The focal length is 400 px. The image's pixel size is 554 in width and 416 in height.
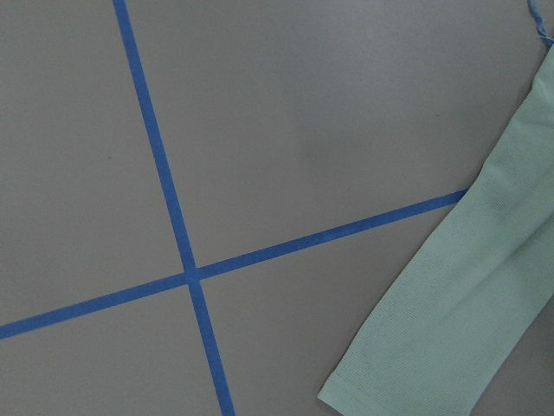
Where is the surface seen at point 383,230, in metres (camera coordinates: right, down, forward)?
(0.094, 0.017, 0.356)

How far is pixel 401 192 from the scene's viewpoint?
0.363m

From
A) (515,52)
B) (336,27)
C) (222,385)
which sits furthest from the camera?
(515,52)

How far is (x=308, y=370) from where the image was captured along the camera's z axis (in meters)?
0.330

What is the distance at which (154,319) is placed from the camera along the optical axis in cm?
31.7

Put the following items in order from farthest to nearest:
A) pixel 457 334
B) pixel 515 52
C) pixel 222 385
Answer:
pixel 515 52
pixel 457 334
pixel 222 385

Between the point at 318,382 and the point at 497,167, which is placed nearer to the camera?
the point at 318,382

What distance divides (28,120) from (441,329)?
0.385 m

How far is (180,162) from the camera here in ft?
1.104

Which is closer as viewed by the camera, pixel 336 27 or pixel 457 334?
pixel 457 334

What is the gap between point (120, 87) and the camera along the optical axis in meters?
0.337

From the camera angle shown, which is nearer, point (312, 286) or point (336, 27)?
point (312, 286)

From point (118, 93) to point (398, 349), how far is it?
31.9 cm

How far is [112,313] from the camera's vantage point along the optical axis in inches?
12.33

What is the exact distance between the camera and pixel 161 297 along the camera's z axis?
12.61 inches

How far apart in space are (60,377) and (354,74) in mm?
350

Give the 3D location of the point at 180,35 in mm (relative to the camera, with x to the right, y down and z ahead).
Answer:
(-85, -153, 352)

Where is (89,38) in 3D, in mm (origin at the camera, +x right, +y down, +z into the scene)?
(-159, -145, 339)

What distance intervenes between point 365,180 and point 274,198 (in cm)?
8.4

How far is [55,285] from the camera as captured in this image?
1.016 ft

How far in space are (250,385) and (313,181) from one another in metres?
0.176

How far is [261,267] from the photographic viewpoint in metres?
0.335

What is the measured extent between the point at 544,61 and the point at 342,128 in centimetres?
23.0
